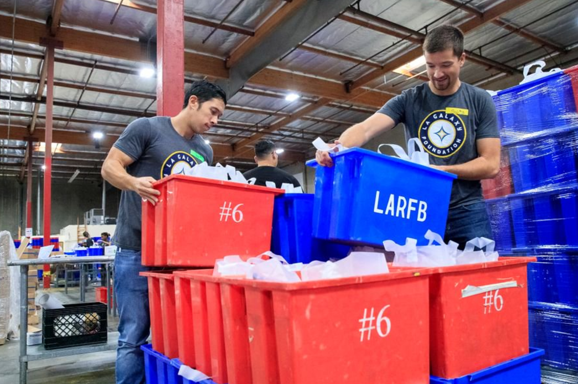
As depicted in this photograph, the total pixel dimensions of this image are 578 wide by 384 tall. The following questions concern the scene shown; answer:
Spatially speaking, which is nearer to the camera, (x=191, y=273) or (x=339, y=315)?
(x=339, y=315)

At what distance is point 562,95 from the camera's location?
116 inches

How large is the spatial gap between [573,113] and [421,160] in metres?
2.03

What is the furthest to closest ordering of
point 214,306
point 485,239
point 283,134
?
1. point 283,134
2. point 485,239
3. point 214,306

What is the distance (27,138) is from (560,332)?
538 inches

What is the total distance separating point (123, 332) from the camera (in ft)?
6.60

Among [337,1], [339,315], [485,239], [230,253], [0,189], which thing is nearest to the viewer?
[339,315]

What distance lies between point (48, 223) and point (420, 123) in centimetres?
1013

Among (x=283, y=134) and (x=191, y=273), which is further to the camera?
(x=283, y=134)

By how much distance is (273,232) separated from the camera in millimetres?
1946

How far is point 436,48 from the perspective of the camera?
1767mm

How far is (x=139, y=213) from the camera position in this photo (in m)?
2.10

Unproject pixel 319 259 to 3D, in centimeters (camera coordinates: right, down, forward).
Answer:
(14, 30, 187)

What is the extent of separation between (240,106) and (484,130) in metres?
8.98

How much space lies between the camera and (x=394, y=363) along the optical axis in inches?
40.4

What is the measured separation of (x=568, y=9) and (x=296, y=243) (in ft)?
23.3

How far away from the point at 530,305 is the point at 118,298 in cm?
283

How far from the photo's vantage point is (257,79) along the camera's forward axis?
7.90 m

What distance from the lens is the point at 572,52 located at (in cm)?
798

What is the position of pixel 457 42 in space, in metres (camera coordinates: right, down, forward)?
(0.71, -0.63, 1.77)

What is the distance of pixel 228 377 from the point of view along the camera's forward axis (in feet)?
3.64

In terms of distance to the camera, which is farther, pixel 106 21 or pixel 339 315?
pixel 106 21

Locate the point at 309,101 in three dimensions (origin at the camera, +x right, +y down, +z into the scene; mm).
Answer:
(511, -2211, 10285)
